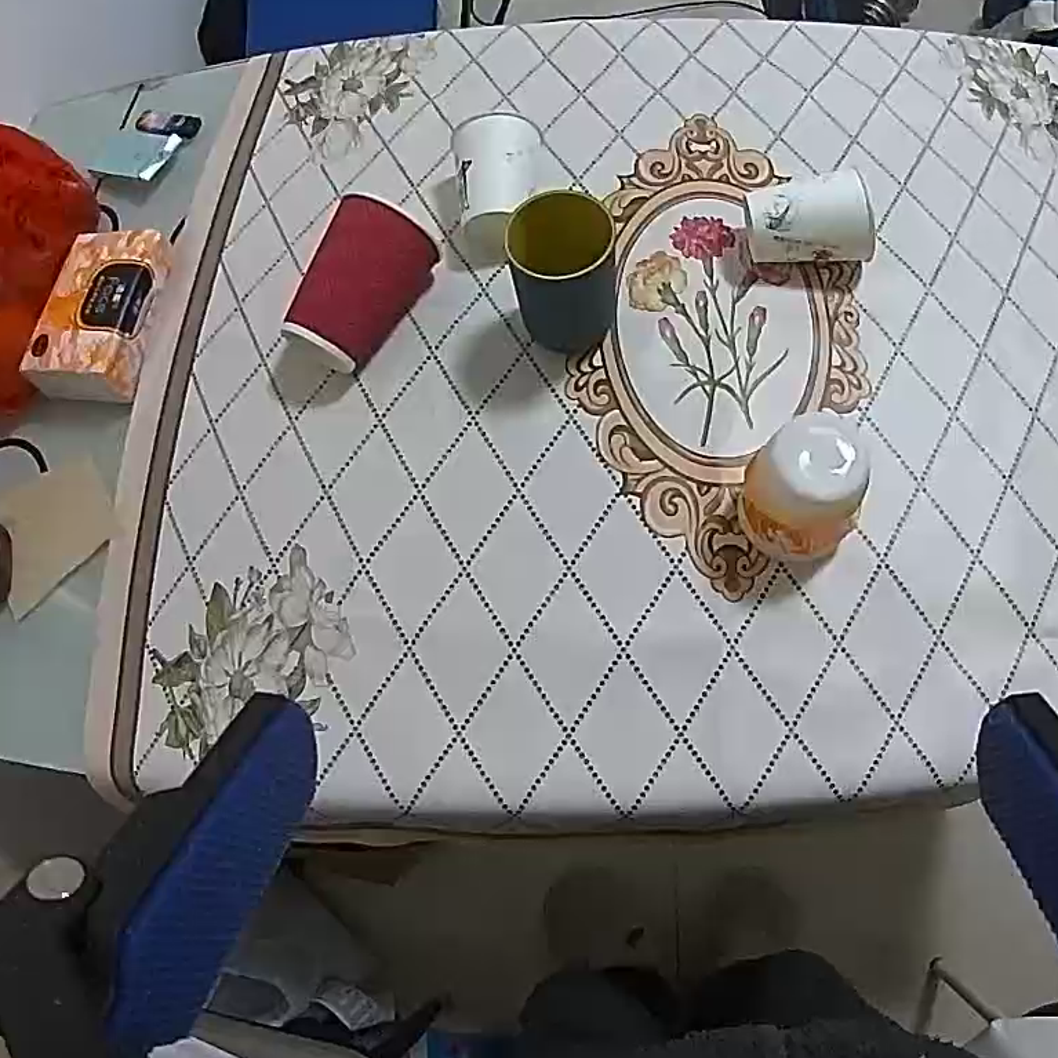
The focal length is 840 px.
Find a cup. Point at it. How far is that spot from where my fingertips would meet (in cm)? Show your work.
Where the fingertips would meet: at (649, 652), depth: about 13.1 cm
Cup: at (563, 231), depth: about 53.4 cm
Ahead = object depth - fingertip depth = 53.4 - 13.1 = 40.3 cm
Right of the fingertips: about -5.7 cm
Down from the fingertips: about -16.8 cm
Straight-line distance = sqrt(ahead^2 + right^2 + down^2) = sqrt(40.3^2 + (-5.7)^2 + (-16.8)^2) = 44.0 cm
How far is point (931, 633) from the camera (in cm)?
51.7
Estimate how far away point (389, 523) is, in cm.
52.9
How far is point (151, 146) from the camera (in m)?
0.668
